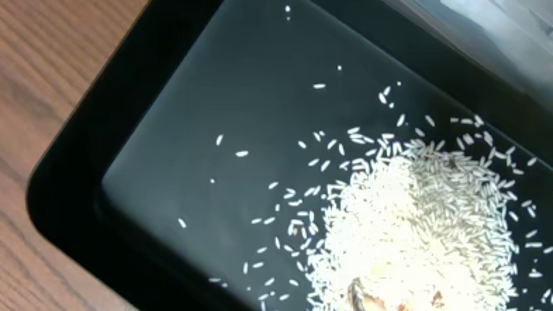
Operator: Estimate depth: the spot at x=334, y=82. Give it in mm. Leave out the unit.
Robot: 251
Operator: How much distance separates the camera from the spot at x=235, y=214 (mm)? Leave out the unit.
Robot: 257
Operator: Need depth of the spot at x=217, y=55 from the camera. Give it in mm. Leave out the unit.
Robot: 266
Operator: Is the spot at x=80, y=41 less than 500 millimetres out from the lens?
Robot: yep
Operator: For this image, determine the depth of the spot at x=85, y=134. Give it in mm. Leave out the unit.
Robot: 246
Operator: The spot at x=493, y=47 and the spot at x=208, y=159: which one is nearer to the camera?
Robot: spot at x=493, y=47
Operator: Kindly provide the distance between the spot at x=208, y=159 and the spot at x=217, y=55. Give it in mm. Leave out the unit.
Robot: 58
